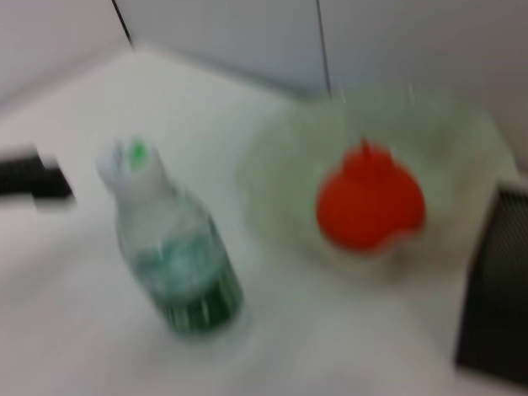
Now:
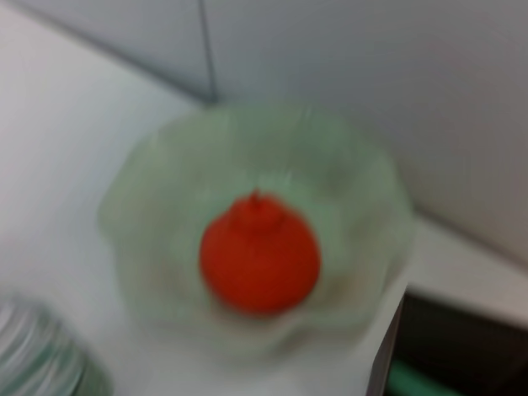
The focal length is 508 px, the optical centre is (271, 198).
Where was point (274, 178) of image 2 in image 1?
hidden
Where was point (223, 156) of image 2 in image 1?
[335, 137]
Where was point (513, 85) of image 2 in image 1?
out of view
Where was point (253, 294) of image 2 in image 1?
[363, 228]
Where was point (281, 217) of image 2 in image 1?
[386, 164]
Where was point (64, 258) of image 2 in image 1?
hidden
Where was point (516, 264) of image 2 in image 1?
out of view
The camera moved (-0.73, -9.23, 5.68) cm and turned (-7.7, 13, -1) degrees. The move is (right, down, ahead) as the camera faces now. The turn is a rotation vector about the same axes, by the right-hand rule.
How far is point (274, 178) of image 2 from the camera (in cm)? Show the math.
Same point in image 1: hidden, so can't triangulate
Depth by eye ~ 43.8 cm
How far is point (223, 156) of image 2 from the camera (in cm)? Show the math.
Same point in image 1: (335, 137)
Lens distortion: small
With the camera's turn undone = (335, 137) rotated by (7.7, -13, 1) degrees = (221, 66)
Shift in y = 66 - 156 = -90 px
Pixels from centre = 66 - 198 = -132 px
Depth = (focal length * move down - pixels from centre * move ahead) / shift = (508 * (-9.23) - (-132) * 5.68) / (-90) = (-4688.84 - (-749.76)) / (-90) = -3939.08 / (-90) = 43.8 cm
